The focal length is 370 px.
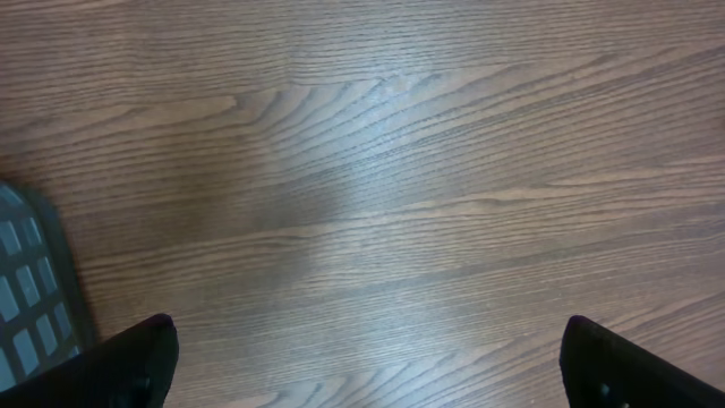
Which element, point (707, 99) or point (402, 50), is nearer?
point (402, 50)

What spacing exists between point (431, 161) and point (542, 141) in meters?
0.117

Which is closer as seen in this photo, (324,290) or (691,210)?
(324,290)

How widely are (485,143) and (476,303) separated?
0.165 m

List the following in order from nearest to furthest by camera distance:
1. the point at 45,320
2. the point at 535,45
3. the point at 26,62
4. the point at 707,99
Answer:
the point at 45,320 → the point at 26,62 → the point at 535,45 → the point at 707,99

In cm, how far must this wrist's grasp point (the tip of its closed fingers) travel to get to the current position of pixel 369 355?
30.5

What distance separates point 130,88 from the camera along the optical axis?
306 millimetres

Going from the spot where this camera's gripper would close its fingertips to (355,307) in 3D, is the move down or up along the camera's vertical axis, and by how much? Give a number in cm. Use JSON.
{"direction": "down", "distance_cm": 6.8}

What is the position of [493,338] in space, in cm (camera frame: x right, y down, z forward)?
(13.9, 14.3, 39.3)

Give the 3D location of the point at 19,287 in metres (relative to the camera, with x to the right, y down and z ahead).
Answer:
(-0.224, 0.053, 0.237)

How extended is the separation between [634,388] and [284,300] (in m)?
0.319

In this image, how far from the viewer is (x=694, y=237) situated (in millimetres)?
413

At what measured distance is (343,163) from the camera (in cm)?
34.2

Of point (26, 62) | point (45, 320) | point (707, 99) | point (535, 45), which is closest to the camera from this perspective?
point (45, 320)

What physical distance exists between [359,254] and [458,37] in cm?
22.3

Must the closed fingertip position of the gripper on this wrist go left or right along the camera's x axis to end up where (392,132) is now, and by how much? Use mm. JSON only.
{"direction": "right", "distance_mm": 28}

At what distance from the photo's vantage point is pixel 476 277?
1.245ft

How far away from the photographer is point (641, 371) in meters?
0.067

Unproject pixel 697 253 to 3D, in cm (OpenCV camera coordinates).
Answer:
(38.1, 5.5, 41.7)

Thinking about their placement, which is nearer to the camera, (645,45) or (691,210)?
(645,45)

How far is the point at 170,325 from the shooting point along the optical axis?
93mm

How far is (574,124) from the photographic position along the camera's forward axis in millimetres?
370

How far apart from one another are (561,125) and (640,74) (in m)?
0.101

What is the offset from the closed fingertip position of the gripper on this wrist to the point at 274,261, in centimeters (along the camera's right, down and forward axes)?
(-8.3, 1.9, 25.1)

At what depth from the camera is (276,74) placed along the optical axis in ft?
1.054

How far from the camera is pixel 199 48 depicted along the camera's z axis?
30.9cm

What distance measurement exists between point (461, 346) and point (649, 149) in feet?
0.951
